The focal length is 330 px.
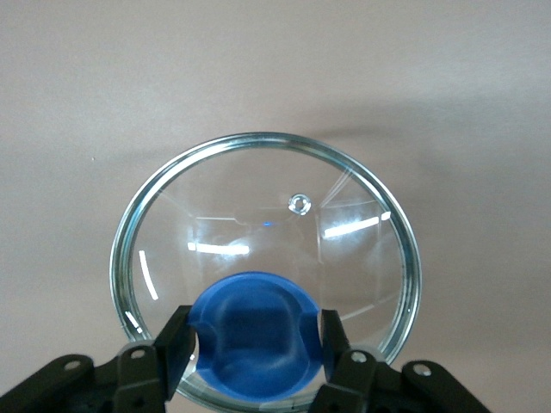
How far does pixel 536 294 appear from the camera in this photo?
349mm

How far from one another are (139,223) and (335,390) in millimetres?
137

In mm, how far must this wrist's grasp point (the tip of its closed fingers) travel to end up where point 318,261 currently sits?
167

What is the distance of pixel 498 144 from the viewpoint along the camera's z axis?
1.016 ft

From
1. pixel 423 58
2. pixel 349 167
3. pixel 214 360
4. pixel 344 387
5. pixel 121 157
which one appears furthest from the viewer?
pixel 121 157

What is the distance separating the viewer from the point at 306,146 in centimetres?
18.2

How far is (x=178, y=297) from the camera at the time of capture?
30.3cm

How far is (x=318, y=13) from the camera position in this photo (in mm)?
282

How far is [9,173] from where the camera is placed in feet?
1.050

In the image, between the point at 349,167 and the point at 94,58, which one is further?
the point at 94,58

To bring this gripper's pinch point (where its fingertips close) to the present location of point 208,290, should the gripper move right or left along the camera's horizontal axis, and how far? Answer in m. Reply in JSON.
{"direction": "left", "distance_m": 0.020}

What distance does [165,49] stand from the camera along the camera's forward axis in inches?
11.44

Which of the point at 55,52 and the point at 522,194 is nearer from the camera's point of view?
the point at 55,52

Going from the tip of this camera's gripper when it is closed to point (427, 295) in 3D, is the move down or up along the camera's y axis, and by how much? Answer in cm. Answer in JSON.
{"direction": "down", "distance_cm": 2.8}

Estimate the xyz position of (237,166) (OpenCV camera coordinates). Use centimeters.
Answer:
(-3.7, -4.0, 30.3)

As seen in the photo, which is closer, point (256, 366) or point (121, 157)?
point (256, 366)

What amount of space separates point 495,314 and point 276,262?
0.805 ft

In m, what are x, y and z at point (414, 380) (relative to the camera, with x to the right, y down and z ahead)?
(0.041, 0.052, 0.100)

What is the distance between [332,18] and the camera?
28.3cm

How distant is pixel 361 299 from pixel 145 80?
290mm

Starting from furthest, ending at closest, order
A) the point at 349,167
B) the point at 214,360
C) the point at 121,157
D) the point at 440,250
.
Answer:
1. the point at 440,250
2. the point at 121,157
3. the point at 349,167
4. the point at 214,360

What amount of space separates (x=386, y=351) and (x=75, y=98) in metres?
0.328

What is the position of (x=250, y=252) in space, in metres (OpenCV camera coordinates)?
(-0.026, 0.041, 0.320)

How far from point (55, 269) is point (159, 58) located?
0.240 metres

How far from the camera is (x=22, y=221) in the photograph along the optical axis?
333 millimetres

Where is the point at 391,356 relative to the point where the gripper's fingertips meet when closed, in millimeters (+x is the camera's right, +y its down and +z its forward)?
(78, 26, 35)

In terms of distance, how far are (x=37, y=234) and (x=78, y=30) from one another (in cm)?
20.1
